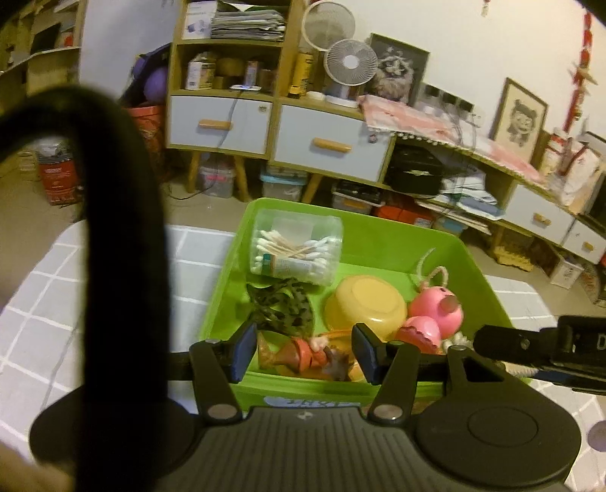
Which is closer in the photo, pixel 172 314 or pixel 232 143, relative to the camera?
pixel 172 314

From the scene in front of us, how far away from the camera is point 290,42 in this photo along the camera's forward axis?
2.287 ft

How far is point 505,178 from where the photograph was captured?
85.7cm

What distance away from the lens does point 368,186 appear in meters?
0.963

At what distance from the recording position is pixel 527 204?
33.99 inches

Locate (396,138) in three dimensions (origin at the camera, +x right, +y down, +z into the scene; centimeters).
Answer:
(30.1, -40.4, 82.0)

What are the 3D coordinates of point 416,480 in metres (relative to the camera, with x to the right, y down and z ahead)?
(0.020, 0.039, 0.037)

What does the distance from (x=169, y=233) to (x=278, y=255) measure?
15.8cm

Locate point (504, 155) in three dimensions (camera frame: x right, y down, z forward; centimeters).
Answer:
(78.1, -42.0, 83.7)

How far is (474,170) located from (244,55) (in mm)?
966

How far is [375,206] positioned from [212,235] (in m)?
0.806

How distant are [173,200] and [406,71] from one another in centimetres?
103.6

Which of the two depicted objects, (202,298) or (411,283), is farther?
(411,283)

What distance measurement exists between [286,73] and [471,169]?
0.773m

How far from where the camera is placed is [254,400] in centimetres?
16.0

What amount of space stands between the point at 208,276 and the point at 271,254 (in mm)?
74

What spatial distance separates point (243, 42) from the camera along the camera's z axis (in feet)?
2.119

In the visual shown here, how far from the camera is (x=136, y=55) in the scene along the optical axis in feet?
2.721

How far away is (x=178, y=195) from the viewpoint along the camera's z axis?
999 millimetres

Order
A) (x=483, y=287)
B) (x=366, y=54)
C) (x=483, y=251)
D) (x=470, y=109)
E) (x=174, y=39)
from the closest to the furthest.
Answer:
(x=483, y=287) → (x=174, y=39) → (x=366, y=54) → (x=470, y=109) → (x=483, y=251)

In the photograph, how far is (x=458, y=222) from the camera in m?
0.970

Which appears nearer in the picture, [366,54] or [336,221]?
[336,221]

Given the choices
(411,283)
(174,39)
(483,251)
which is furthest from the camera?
(483,251)
